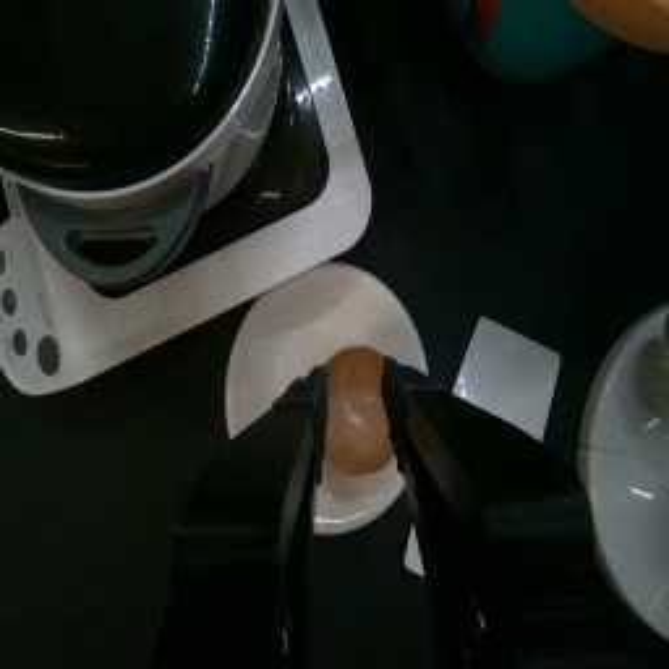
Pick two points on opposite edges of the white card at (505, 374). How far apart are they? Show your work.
Actual size ≈ 6.4 cm
Opposite edges: (467, 355), (553, 399)
Size in the image = √((553 - 467)² + (399 - 355)²) = 97 px
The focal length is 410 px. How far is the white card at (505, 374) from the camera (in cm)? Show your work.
Distance = focal length × actual size / size in the image = 410 × 6.4 / 97 = 27.1 cm
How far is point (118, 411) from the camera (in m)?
0.262
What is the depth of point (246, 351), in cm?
26.1
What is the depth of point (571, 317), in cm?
28.2
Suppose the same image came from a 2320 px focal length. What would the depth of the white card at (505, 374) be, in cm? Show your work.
Distance = focal length × actual size / size in the image = 2320 × 6.4 / 97 = 153.1 cm
